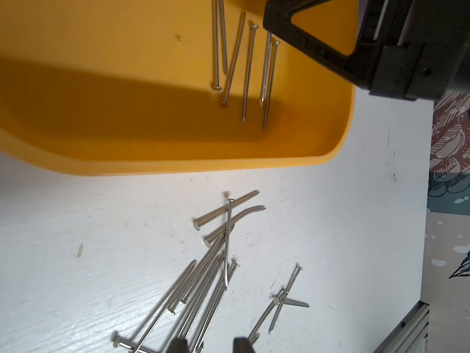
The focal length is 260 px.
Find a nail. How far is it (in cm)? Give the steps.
Position in the image: (229, 79)
Edges: (223, 106), (244, 11)
Size in pixels = sqrt((244 - 223)**2 + (106 - 11)**2) = 97 px
Physical size ~ 7.5 cm
Depth = focal length * physical size / size in pixels = 260 * 7.5 / 97 = 20.1 cm
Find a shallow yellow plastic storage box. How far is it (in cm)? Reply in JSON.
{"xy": [67, 63], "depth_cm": 14.1}
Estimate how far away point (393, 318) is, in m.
0.499
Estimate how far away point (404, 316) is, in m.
0.543
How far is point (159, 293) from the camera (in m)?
0.189
